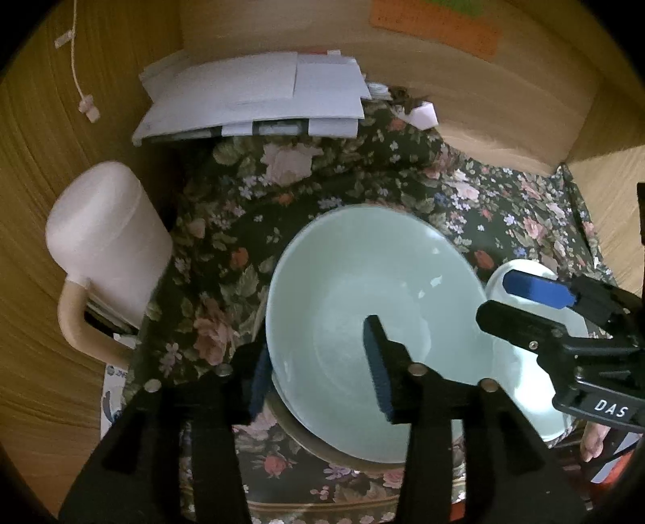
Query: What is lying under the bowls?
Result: A dark floral-patterned cloth is under the bowls.
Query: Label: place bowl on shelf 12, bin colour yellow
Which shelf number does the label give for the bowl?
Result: The label says the bowl goes on shelf 12.
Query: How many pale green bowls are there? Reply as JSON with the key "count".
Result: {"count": 1}
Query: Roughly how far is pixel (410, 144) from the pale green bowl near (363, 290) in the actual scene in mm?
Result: ~211 mm
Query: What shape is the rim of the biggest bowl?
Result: The rim of the biggest bowl is round.
